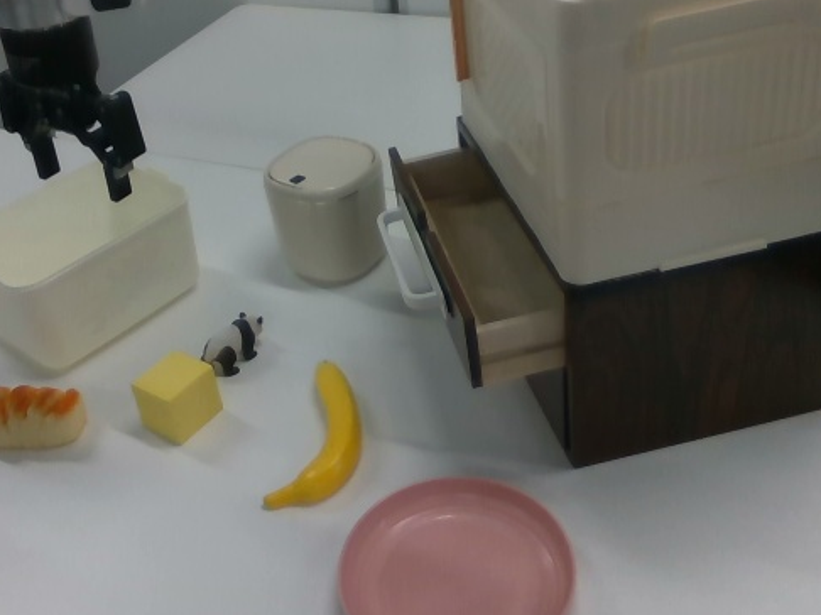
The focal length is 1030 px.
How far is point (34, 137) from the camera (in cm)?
93.8
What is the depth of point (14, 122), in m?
0.942
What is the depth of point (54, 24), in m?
0.840
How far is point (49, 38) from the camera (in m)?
0.837
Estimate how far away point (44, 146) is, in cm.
95.7
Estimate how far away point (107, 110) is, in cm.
86.0
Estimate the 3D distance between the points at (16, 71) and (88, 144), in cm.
8.4
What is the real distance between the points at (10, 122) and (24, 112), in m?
0.020
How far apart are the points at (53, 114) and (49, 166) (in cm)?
7.9
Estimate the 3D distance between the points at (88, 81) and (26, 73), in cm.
5.1
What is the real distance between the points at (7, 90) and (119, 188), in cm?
13.5
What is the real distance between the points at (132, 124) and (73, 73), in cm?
6.4
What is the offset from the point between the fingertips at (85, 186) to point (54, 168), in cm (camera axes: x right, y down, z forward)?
-3.5, -1.9, 2.1
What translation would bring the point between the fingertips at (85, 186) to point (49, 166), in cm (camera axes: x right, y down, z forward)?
-3.8, -2.0, 1.5
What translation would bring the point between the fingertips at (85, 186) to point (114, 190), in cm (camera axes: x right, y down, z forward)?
3.6, 0.5, -3.7
